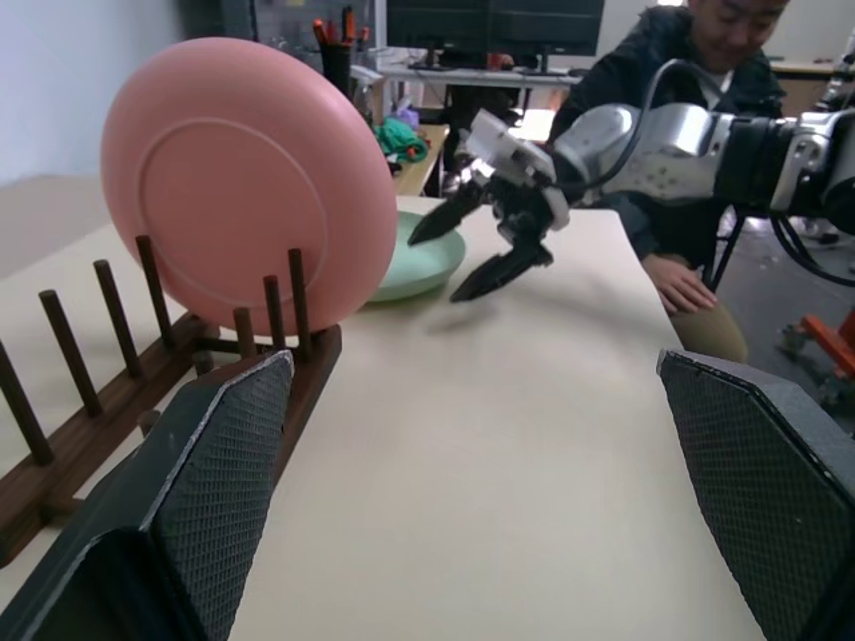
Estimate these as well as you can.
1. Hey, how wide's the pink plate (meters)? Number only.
0.182
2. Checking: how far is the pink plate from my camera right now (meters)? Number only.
0.293
